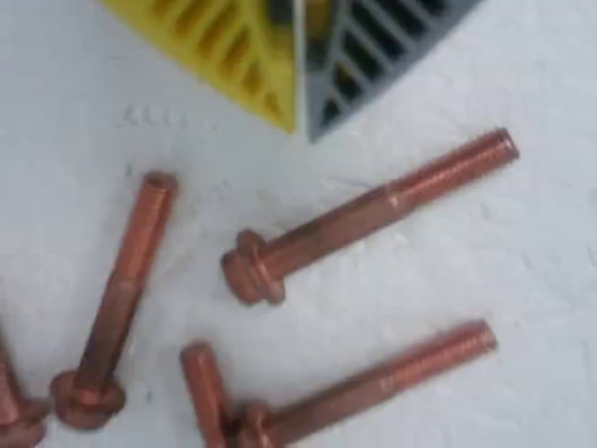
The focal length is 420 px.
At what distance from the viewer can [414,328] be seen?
0.516 feet

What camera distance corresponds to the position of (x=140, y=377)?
6.47 inches

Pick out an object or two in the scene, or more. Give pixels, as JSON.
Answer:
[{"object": "bolt", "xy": [364, 219]}]

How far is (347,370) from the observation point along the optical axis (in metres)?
0.160

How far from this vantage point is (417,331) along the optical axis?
157 millimetres
